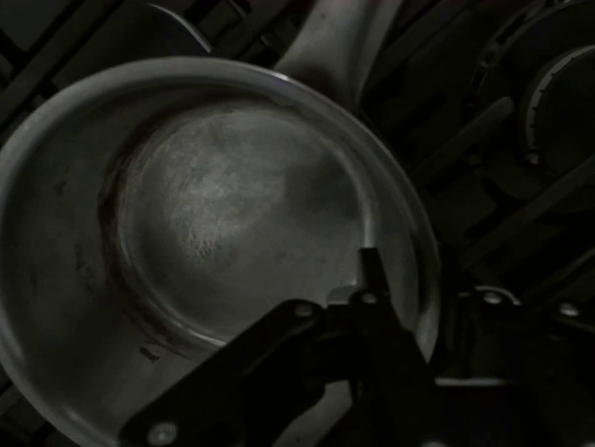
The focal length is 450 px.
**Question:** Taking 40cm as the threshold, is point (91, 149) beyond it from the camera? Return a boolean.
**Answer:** false

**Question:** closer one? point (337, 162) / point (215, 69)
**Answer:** That would be point (215, 69).

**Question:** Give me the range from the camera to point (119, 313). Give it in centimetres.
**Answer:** Estimated at 21.6cm.

